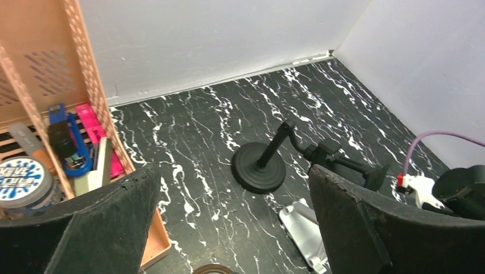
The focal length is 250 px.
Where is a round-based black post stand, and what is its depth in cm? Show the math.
Pixel: (258, 168)
Edges: (236, 150), (282, 159)
Span in pixels = sqrt((282 - 236)^2 + (159 - 150)^2) = 47 px
True span: about 10.0 cm
Depth = focal length * true span / span in pixels = 250 * 10.0 / 47 = 53.2 cm
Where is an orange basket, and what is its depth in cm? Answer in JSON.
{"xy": [49, 73], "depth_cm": 38.0}
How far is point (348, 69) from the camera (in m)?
0.840
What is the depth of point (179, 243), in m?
0.384
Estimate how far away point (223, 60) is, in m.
0.599
